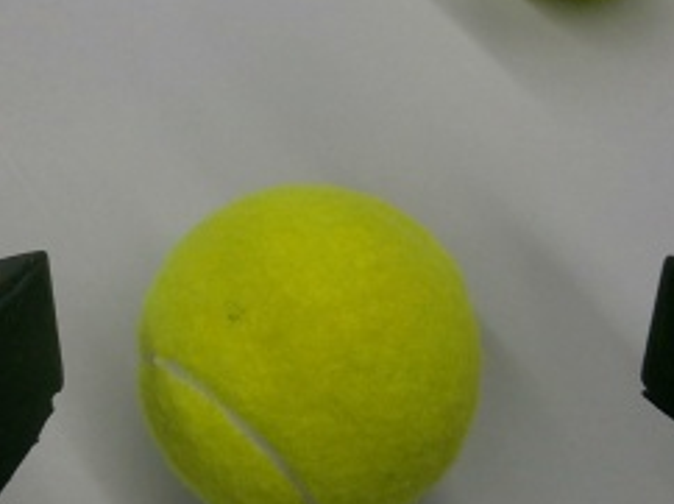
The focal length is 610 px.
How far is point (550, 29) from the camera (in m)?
0.195
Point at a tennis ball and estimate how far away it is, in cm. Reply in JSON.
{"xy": [310, 355], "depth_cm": 8.8}
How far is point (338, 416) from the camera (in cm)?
8.8
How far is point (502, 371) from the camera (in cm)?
15.5
